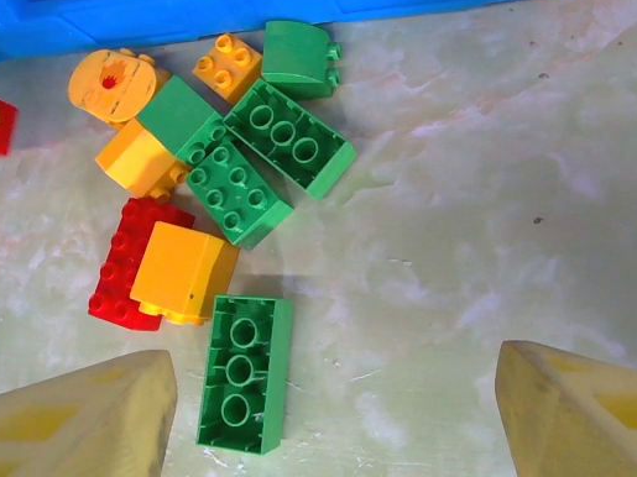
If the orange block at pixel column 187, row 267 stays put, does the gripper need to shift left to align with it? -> yes
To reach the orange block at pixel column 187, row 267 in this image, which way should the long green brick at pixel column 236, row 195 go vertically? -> down
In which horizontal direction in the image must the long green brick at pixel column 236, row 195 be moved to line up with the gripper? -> right
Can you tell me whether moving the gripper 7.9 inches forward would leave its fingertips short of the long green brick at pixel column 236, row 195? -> no
